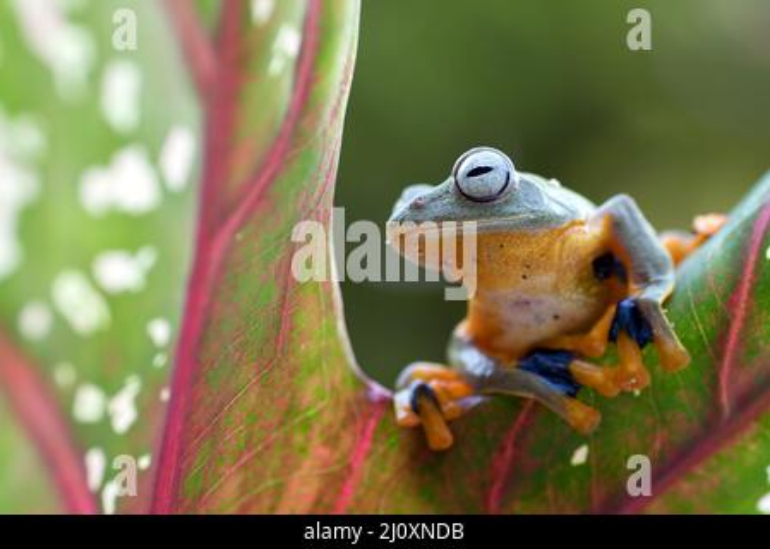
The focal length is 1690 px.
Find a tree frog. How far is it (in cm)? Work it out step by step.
Pixel: (542, 295)
Endpoints: (398, 378), (724, 220)
Span in pixels = sqrt((724 - 398)^2 + (378 - 220)^2) = 362 px
Real span ≈ 5.4 cm
Depth = focal length * real span / span in pixels = 1690 * 5.4 / 362 = 25.2 cm
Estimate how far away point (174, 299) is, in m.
0.192
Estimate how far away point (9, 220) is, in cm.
17.6
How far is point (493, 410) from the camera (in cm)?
23.5
